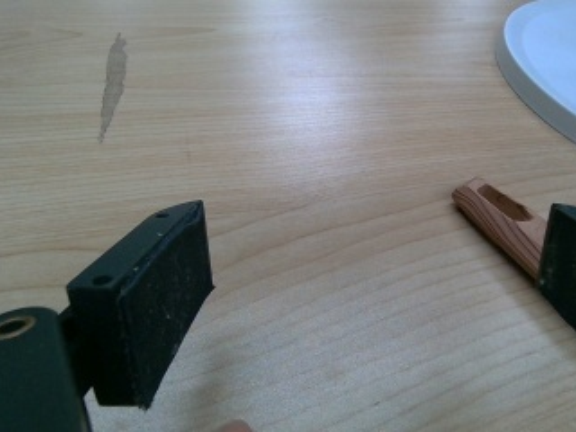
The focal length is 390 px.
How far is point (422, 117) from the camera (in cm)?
20.2
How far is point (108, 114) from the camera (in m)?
0.178
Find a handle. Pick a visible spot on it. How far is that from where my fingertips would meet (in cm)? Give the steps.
Where the fingertips would meet: pixel (367, 241), depth ≈ 11.4 cm
Handle: pixel (513, 227), depth ≈ 14.4 cm
Ahead = object depth - fingertip depth = 14.4 - 11.4 = 3.0 cm
Right of the fingertips ≈ 5.6 cm
Down from the fingertips ≈ -0.3 cm
Distance = √(ahead² + right² + down²) = √(3.0² + 5.6² + (-0.3)²) = 6.4 cm
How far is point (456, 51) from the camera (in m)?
0.251
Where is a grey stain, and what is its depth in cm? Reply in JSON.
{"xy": [119, 58], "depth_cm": 20.7}
